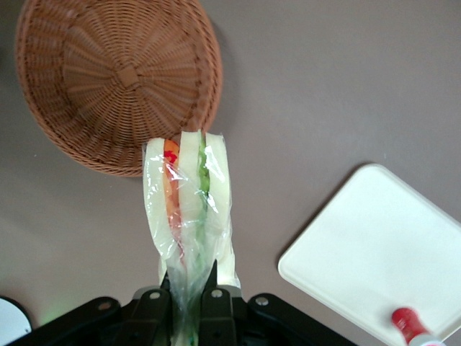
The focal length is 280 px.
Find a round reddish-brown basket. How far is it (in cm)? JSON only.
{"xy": [117, 73], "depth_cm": 42.7}
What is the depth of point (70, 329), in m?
0.092
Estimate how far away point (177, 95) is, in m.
0.432
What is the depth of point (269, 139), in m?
0.463
